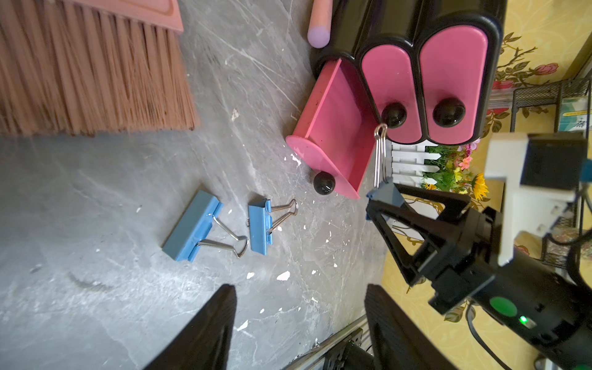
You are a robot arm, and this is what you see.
The displacement from the fingertips to the brush at (93, 75) in the end-effector frame is 112 millimeters left, 85 millimeters up and 63 millimeters forward.
